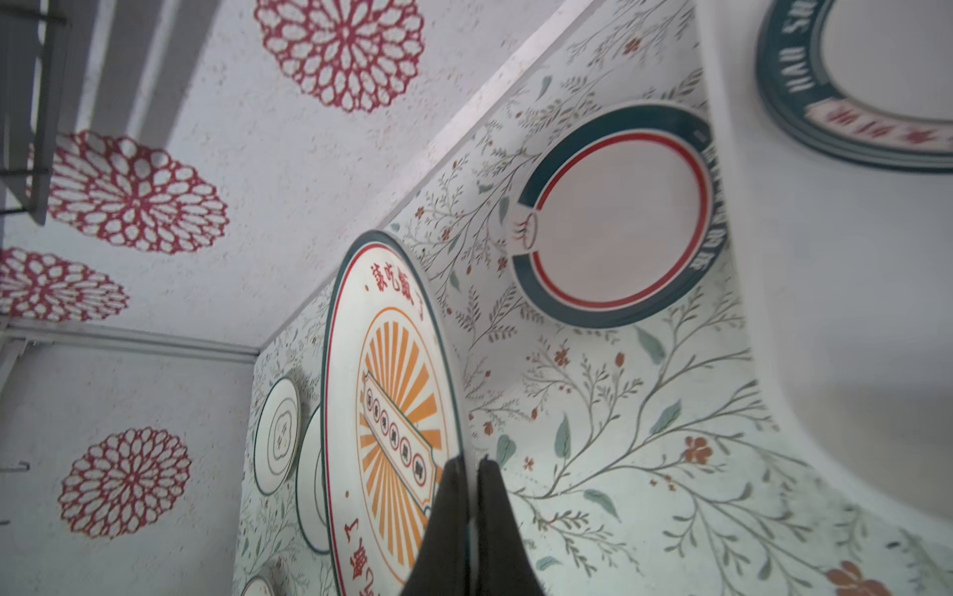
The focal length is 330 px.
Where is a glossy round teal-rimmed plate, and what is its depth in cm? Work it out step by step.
Pixel: (617, 220)
Edge pixels: (596, 115), (631, 322)
Size in the image = √((631 - 596)² + (322 - 115)²) = 210 px
Physical size ≈ 18.1 cm
Distance = focal length × physical size / size in the image = 330 × 18.1 / 210 = 28.4 cm
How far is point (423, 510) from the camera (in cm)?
14.3
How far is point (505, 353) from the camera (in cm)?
32.8
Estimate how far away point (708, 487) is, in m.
0.207
